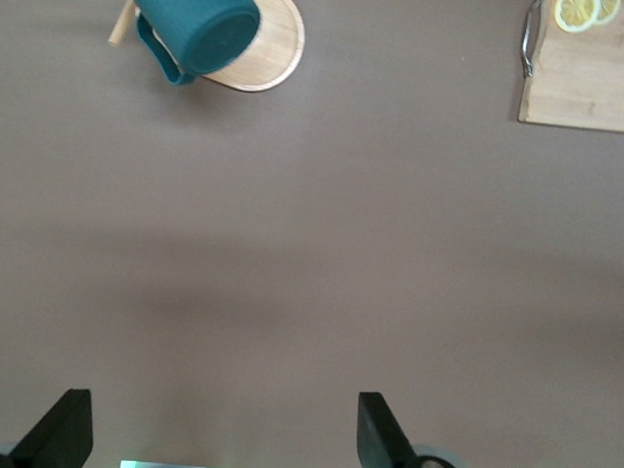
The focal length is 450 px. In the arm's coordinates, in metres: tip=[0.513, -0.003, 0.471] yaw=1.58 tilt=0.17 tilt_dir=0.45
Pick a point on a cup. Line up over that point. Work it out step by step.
Cup: pixel (189, 4)
Spot straight below the gripper: (222, 192)
Gap right in the picture ≈ -0.018 m
Gap up in the picture ≈ 0.179 m
Picture right, in the arm's axes = (cos(yaw), sin(yaw)) = (cos(1.58), sin(1.58)) = (-0.009, 1.000)
Picture up, in the arm's axes = (-sin(yaw), cos(yaw)) = (-1.000, -0.009)
Move = gap right · picture right + gap up · picture up = -0.018 · (-0.009, 1.000) + 0.179 · (-1.000, -0.009) = (-0.179, -0.020) m
Goal = tip + move = (0.513, -0.003) + (-0.179, -0.020) = (0.334, -0.023) m
Length of the move = √((-0.179)² + (-0.020)²) = 0.180 m
Already lined up (within 0.02 m)? 0.180 ≥ 0.02, so no
